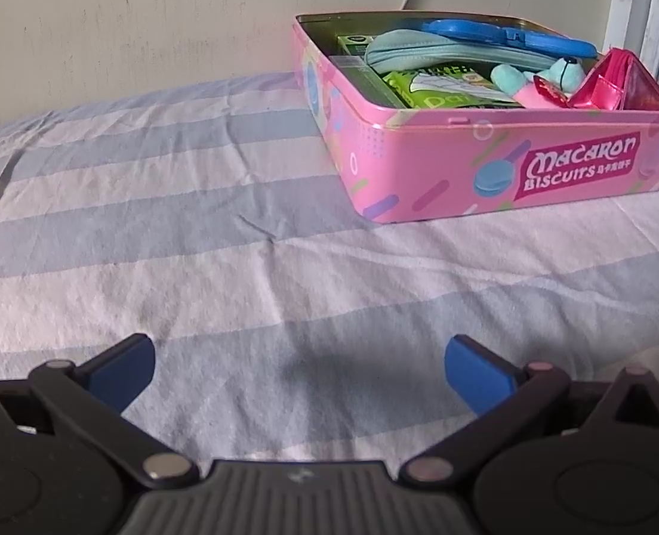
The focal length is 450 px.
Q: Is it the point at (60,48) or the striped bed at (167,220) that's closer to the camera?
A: the striped bed at (167,220)
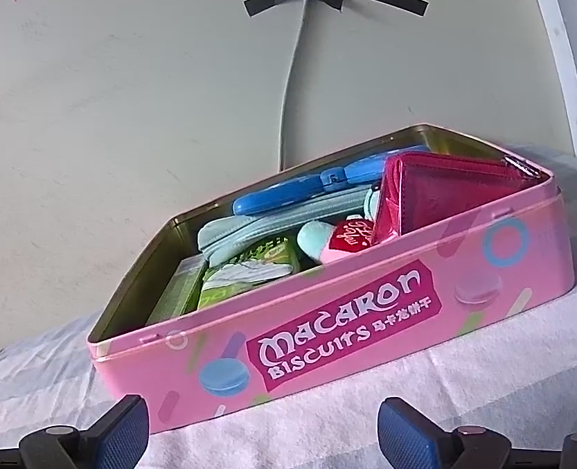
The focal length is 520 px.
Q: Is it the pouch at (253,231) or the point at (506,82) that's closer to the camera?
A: the pouch at (253,231)
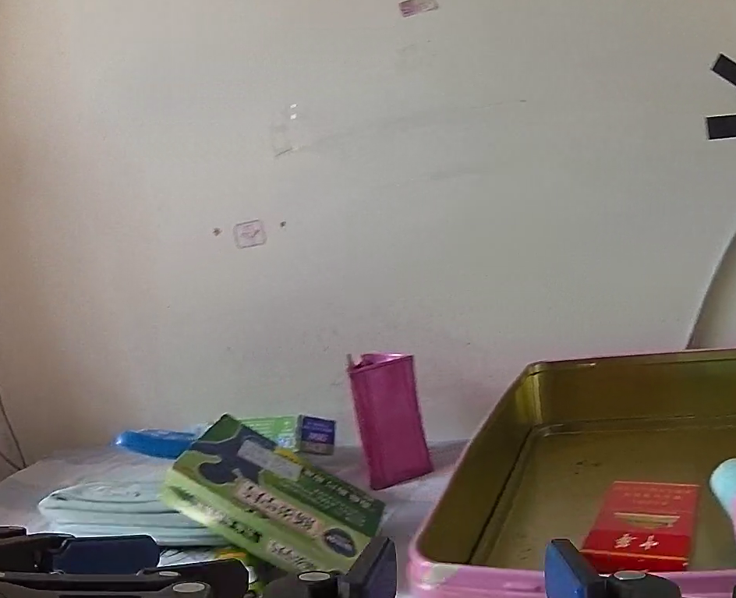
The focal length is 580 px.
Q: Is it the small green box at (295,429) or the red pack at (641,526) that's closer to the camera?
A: the red pack
